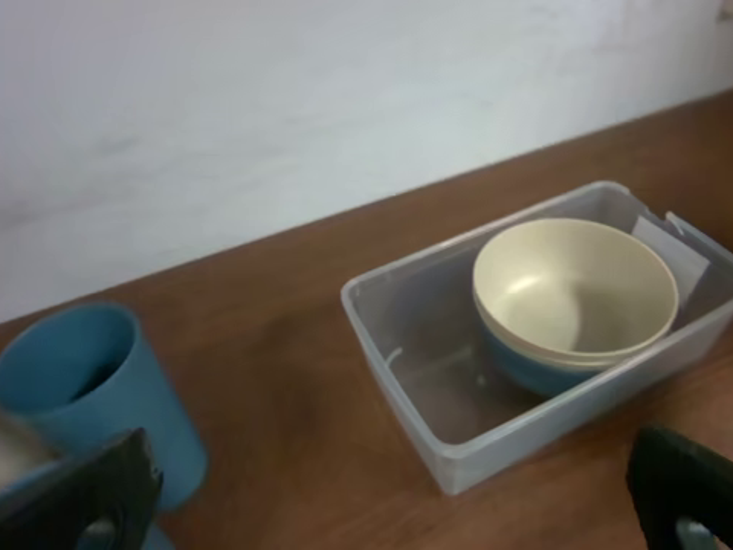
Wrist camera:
**Quick one: lateral offset from the jaws to the container seen at 423,381?**
1.0 in to the right, more or less.

**In image terms, is the bowl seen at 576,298 left of the end effector? Answer yes or no.**
no

**How far forward must the end effector still travel before its fingertips draw even with the bowl?**
The bowl: 14.4 in.

